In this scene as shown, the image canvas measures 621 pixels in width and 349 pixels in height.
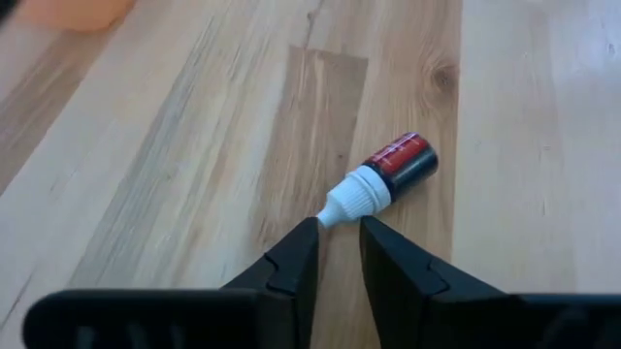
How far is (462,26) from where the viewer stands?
0.165 metres

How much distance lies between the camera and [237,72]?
149 mm

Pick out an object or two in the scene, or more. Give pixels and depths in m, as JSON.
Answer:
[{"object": "small food coloring vial", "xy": [389, 170], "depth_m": 0.109}]

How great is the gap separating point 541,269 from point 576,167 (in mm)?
50

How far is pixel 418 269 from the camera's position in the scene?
68mm

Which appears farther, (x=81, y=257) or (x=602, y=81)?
(x=602, y=81)

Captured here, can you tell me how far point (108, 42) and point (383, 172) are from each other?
15.1 centimetres

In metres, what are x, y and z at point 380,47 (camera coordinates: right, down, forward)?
(0.034, -0.066, 0.157)

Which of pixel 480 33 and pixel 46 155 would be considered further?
pixel 480 33

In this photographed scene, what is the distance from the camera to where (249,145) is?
0.434 ft

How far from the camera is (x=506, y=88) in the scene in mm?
147

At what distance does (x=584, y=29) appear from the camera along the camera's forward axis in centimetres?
16.4

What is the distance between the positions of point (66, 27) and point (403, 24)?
175 millimetres

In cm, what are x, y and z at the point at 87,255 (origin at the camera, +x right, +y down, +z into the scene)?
(-8.1, 2.8, 11.2)

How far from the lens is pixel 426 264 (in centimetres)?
7.0

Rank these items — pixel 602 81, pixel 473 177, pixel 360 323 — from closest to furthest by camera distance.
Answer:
1. pixel 360 323
2. pixel 473 177
3. pixel 602 81

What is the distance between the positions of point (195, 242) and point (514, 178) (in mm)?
128

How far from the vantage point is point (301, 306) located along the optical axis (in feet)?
0.206
